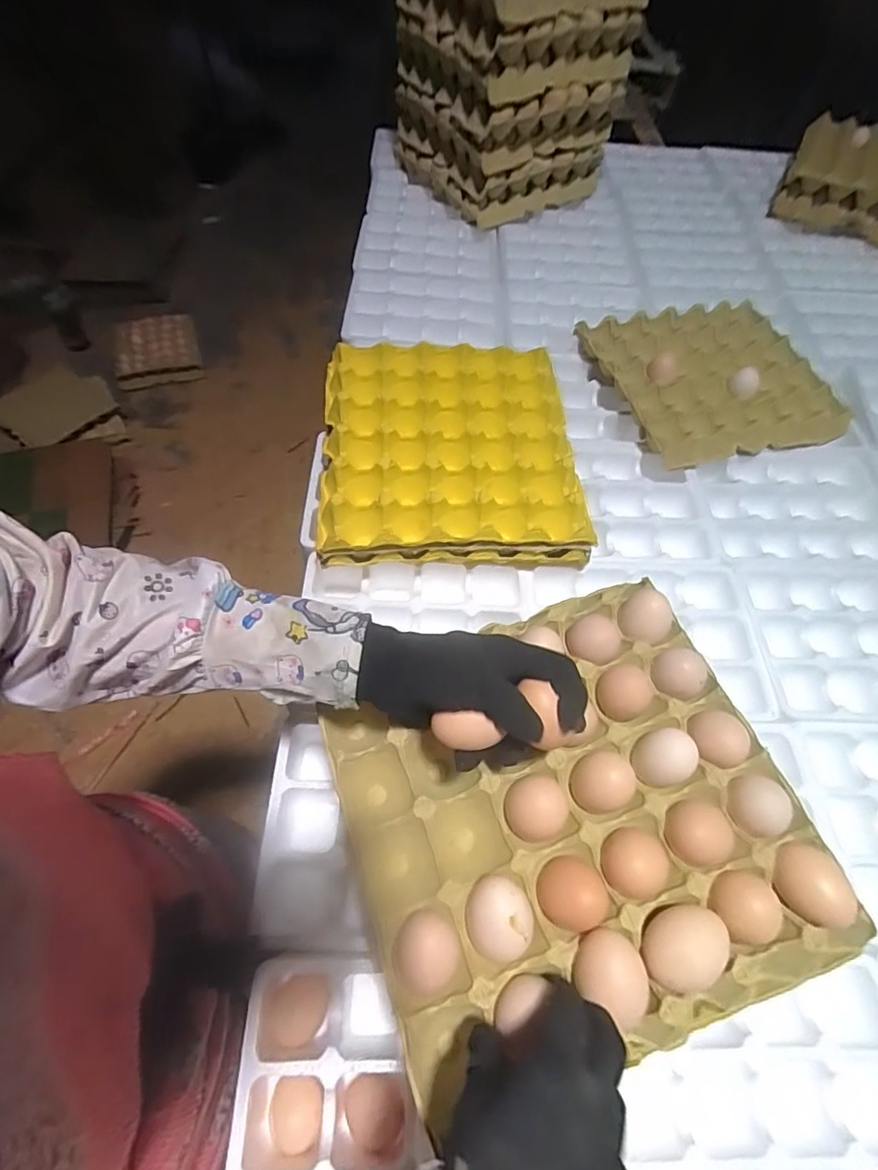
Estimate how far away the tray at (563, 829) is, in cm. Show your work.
Edges: (409, 1084), (844, 872)
Real span ≈ 33.5 cm
Apparent span = √((844 - 409)² + (1084 - 872)²) = 484 px
Focal length ≈ 530 px
Depth = focal length × real span / apparent span = 530 × 33.5 / 484 = 36.7 cm
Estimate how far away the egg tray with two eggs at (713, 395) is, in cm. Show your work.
Edges: (575, 326), (847, 429)
Real span ≈ 41.8 cm
Apparent span = √((847 - 575)² + (429 - 326)²) = 291 px
Depth = focal length × real span / apparent span = 530 × 41.8 / 291 = 76.1 cm
